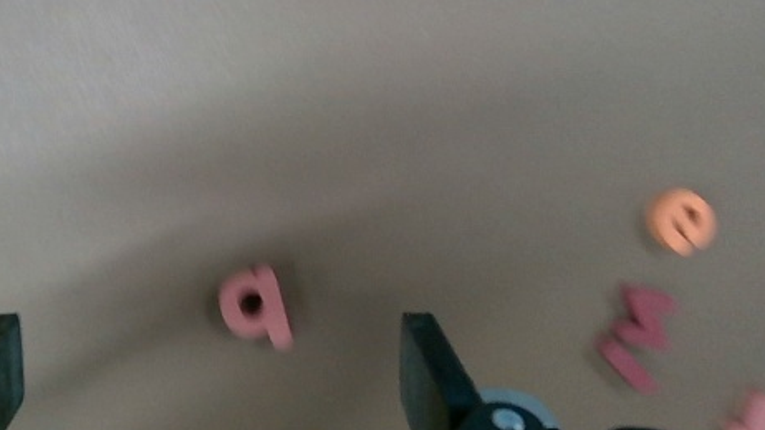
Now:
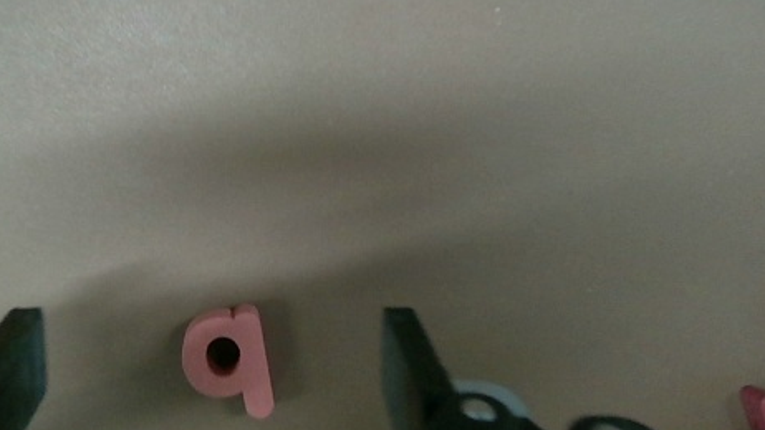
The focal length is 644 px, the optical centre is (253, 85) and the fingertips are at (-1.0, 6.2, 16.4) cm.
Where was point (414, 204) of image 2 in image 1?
[378, 177]
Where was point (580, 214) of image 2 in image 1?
[500, 175]
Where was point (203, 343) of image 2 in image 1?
[235, 297]
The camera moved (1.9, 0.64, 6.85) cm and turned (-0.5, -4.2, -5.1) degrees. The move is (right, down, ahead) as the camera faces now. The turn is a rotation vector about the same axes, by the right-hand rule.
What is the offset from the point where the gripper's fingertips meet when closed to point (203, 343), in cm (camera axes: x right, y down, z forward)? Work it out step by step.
Same point in image 1: (235, 297)
Lens distortion: small
Corrected for the turn = (235, 297) rotated by (0.5, 4.2, 5.1) degrees = (264, 290)
Parallax in x = 264 - 203 = 61 px
Pixels from centre = 264 - 253 = 11 px
Depth = (focal length * move right - pixels from centre * move ahead) / parallax = (644 * 1.9 - 11 * 6.85) / 61 = (1223.6 - 75.35) / 61 = 1148.25 / 61 = 18.8 cm
Right of the camera = (x - centre x) * depth / focal length = (203 - 253) * 18.8 / 644 = -1.5 cm
Down from the camera = (y - centre y) * depth / focal length = (343 - 85) * 18.8 / 644 = 7.5 cm
From the fingertips = (right, down, depth) - fingertips = (-1.5, 7.5, 18.8) - (-1.0, 6.2, 16.4) = (-0.5, 1.3, 2.4) cm
Would closing now pinch that exact spot? no
